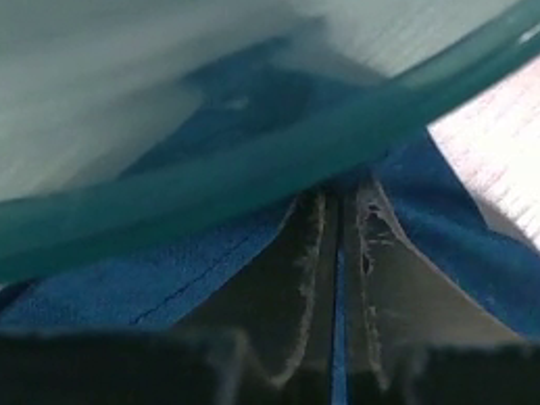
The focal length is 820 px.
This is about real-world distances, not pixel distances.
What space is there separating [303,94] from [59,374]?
109mm

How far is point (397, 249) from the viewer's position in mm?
105

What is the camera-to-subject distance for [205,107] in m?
0.139

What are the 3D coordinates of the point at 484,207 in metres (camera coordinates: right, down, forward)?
(0.044, 0.001, 0.161)

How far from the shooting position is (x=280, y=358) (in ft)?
0.234

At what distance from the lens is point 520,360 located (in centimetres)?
3.3

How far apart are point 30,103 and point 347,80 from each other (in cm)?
5.3

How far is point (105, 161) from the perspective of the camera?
143 mm

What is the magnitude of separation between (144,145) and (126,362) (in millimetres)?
110

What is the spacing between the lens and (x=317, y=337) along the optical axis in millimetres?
81

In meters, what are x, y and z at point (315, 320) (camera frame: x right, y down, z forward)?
(0.005, 0.012, 0.085)

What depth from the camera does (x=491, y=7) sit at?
13.5 cm

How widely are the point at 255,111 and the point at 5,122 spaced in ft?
0.136

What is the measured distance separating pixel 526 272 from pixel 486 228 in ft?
0.046

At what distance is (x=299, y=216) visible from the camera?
12.1cm

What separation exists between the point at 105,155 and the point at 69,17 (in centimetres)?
2.6

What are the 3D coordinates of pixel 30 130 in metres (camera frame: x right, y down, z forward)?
(-0.040, -0.012, 0.138)

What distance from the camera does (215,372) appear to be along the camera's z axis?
0.116 feet
